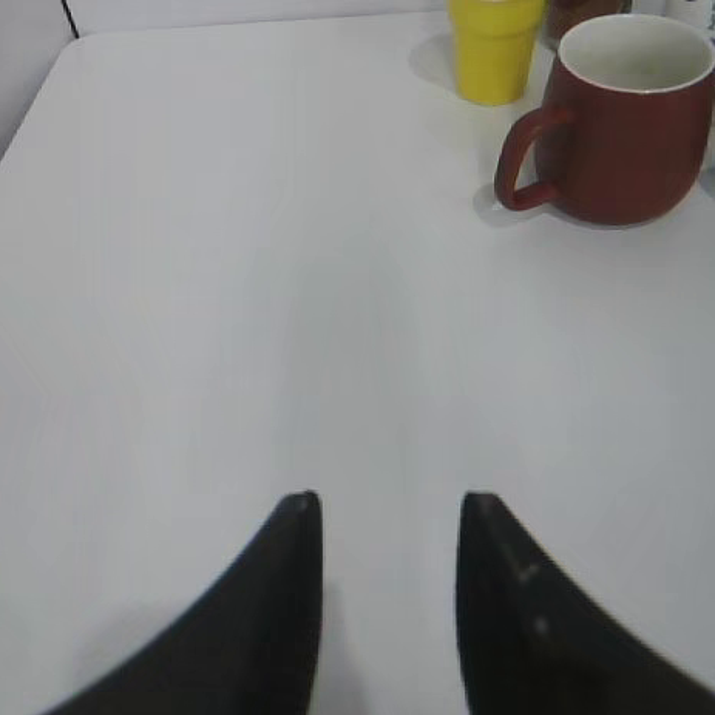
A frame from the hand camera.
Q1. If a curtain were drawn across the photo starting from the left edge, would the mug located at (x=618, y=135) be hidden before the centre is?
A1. no

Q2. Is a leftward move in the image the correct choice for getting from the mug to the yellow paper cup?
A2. yes

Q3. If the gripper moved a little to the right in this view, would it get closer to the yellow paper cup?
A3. yes

